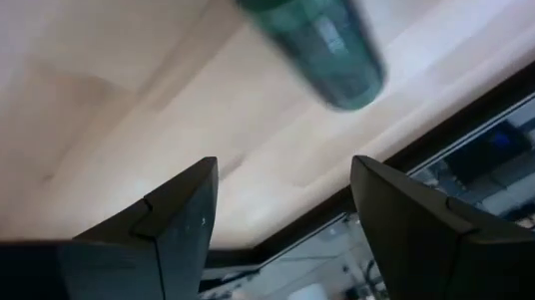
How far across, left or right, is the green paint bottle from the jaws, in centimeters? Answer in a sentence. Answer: It comes to 0.6 centimeters right.
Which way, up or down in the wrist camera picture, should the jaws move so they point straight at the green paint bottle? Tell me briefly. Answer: Looks like up.
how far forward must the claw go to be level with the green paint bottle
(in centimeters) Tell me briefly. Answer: The green paint bottle: 1.2 centimeters.
